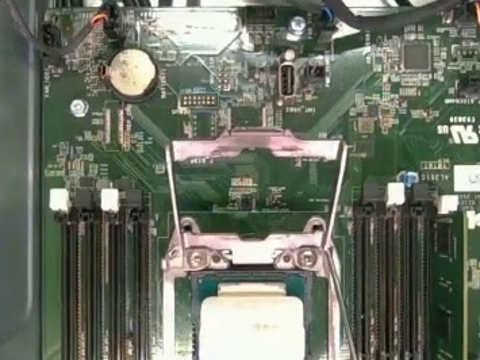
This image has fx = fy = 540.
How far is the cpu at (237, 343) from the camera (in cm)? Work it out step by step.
Actual size ≈ 4.5 cm
Opposite edges: (198, 343), (304, 343)
Apparent size = 304 - 198 = 106 px
Distance from the camera = focal length * actual size / apparent size = 540 * 4.5 / 106 = 22.9 cm
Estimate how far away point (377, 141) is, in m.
0.233
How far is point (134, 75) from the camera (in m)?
0.227
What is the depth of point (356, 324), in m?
0.230
